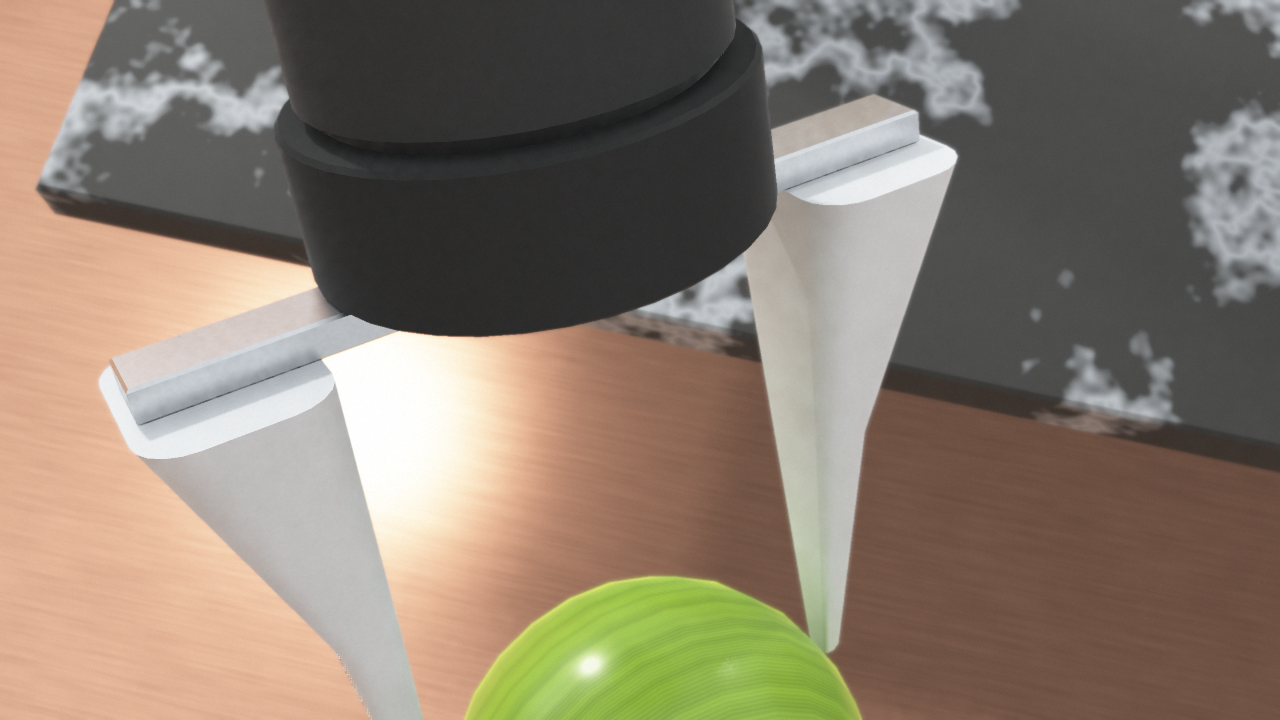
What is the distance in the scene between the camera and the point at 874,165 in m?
0.253

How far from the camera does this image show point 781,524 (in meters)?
1.237

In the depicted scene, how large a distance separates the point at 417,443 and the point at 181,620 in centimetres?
23.3

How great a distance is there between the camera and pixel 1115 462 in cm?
125.4

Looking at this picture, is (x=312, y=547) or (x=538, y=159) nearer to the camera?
(x=538, y=159)

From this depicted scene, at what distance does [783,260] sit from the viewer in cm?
25.9

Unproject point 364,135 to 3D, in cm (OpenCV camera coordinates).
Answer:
(-3.6, -3.0, 20.0)

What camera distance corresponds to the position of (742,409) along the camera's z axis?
1.274m

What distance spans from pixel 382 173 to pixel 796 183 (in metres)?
0.078

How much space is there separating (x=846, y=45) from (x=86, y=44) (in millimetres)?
946

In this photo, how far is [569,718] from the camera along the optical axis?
0.854ft

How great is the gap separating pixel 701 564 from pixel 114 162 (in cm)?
66.5

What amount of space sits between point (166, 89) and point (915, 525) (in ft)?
2.442

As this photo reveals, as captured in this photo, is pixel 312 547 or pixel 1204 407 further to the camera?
pixel 1204 407

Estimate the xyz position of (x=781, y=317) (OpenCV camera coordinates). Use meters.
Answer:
(0.025, -0.007, 0.267)

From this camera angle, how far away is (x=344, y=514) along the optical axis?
0.729 ft

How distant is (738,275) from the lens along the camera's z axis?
25.88 inches

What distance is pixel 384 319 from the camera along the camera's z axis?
212 mm

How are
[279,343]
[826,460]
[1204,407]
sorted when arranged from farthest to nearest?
[1204,407]
[826,460]
[279,343]

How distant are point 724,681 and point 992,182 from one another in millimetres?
454

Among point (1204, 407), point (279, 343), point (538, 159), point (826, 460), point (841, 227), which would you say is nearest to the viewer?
point (538, 159)

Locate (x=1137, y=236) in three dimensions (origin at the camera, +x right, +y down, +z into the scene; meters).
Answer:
(0.216, -0.054, 0.662)
